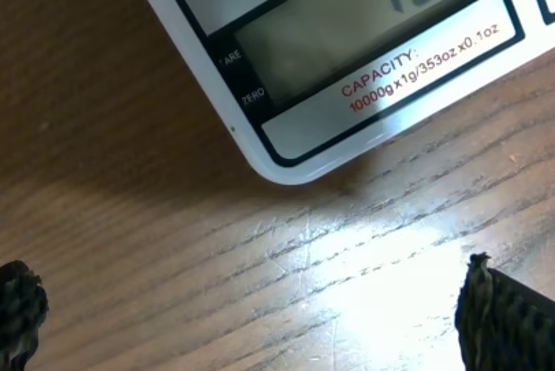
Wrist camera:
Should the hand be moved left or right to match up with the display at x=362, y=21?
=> Right, I think.
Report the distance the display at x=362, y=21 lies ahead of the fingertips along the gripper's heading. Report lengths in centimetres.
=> Around 3.5 centimetres to go.
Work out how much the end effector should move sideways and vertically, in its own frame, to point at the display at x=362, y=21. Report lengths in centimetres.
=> Move 2.7 centimetres to the right and 5.1 centimetres up.
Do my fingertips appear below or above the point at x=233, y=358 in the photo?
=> The fingertips appear above the point at x=233, y=358 in the photo.
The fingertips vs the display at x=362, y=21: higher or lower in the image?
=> In the image, the fingertips appear lower than the display at x=362, y=21.
